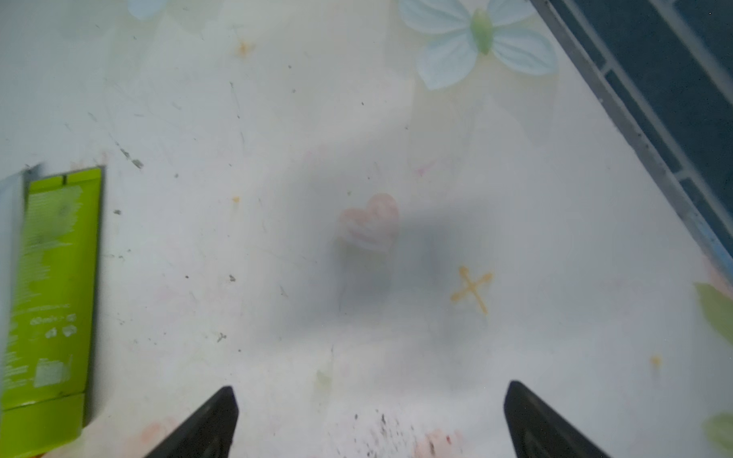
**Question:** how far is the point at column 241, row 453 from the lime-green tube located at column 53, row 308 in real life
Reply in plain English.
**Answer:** That's roughly 12.8 cm.

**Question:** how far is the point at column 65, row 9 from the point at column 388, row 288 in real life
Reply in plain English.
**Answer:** That's roughly 32.5 cm.

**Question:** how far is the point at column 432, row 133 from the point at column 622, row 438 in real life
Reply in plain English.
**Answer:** That's roughly 18.4 cm.

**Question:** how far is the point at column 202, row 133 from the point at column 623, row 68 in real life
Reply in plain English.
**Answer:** That's roughly 29.7 cm.

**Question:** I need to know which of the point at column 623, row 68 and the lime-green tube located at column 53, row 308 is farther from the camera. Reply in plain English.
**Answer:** My answer is the point at column 623, row 68.

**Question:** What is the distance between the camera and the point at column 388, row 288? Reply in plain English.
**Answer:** It's roughly 15.9 cm from the lens.

